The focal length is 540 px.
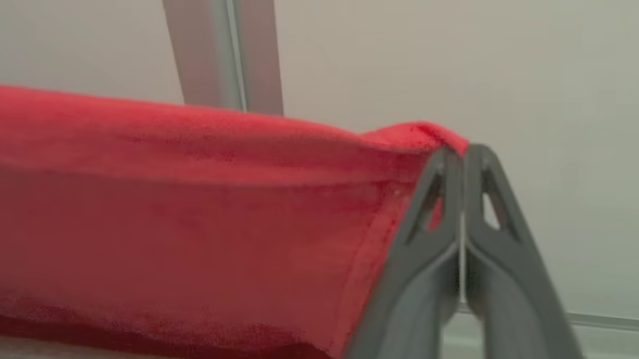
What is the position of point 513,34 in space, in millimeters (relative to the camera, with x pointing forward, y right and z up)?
(352, 135, 102)

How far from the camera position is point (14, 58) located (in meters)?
0.442

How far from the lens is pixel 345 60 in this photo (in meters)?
0.397

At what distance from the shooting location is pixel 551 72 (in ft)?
1.191

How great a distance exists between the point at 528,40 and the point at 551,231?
0.614 ft

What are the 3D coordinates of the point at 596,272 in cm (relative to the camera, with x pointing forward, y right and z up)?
(47.1, 25.7, -9.0)

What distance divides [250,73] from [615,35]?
272 millimetres

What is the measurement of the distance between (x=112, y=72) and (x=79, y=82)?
0.030 m

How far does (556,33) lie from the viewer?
34.5 centimetres

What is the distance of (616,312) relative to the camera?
1.626ft

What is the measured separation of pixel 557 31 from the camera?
344 mm

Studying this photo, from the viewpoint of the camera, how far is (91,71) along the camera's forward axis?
436 mm

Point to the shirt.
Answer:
[54, 209]

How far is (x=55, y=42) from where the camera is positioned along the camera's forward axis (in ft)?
1.403
